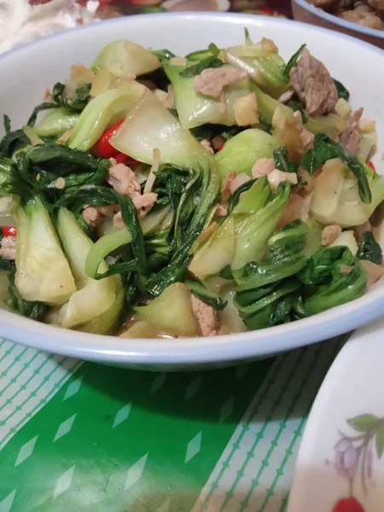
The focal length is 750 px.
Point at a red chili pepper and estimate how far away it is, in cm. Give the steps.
Location: (105, 142)
Opposite edges: (102, 156), (119, 119)
Size in pixels = sqrt((119 - 102)**2 + (156 - 119)**2) = 41 px
Actual size ~ 2.2 cm
Distance = focal length * actual size / size in pixels = 750 * 2.2 / 41 = 40.2 cm
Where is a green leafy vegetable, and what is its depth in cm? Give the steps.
Location: (85, 286)
Opposite edges: (65, 208), (99, 333)
Size in pixels = sqrt((99 - 65)**2 + (333 - 208)**2) = 130 px
Actual size ~ 6.5 cm
Distance = focal length * actual size / size in pixels = 750 * 6.5 / 130 = 37.5 cm
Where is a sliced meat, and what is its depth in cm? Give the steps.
Location: (313, 84)
Opposite edges: (301, 54), (326, 112)
Size in pixels = sqrt((326 - 301)**2 + (112 - 54)**2) = 63 px
Actual size ~ 3.6 cm
Distance = focal length * actual size / size in pixels = 750 * 3.6 / 63 = 42.9 cm
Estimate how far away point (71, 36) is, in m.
0.51
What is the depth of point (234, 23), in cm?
51.1
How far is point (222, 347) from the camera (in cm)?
33.1
